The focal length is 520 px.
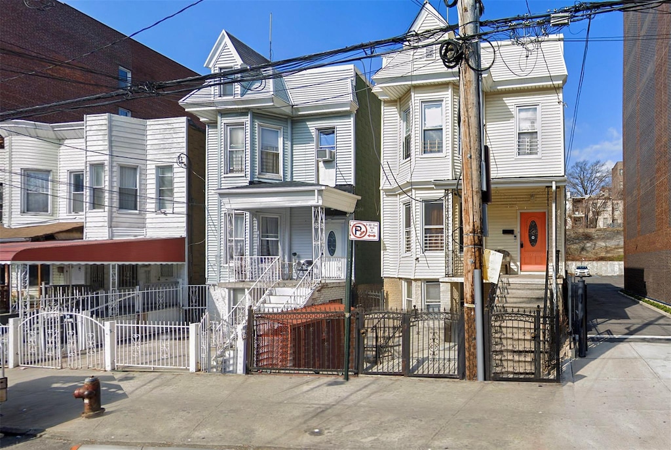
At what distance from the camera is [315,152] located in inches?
764

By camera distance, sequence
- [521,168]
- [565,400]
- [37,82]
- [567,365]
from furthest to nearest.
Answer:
[37,82], [521,168], [567,365], [565,400]

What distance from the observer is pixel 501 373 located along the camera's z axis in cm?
966

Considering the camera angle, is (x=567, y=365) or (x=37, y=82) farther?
(x=37, y=82)

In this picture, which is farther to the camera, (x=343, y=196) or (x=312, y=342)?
(x=343, y=196)

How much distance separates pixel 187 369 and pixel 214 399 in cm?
258

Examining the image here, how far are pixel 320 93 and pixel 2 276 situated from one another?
1513 cm

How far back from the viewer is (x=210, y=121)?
20.0 meters

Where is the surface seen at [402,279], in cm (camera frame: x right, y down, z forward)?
(222, 182, 1725)

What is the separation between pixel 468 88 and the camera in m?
9.72

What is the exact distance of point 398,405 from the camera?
8297 millimetres

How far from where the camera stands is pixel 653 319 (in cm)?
1730

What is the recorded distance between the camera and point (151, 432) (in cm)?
747

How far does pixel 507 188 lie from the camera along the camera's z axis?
1584 centimetres

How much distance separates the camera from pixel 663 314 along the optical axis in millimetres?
18812

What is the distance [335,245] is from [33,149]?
12947 millimetres

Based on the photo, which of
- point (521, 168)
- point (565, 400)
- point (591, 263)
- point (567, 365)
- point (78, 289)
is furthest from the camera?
point (591, 263)

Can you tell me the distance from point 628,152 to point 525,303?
25.2 meters

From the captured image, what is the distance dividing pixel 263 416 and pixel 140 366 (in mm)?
4662

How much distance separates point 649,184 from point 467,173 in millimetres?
20467

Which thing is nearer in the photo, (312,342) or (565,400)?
(565,400)

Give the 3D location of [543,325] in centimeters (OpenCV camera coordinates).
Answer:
(396, 192, 983)

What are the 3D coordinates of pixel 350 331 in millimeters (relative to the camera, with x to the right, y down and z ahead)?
(290, 2086, 10156)
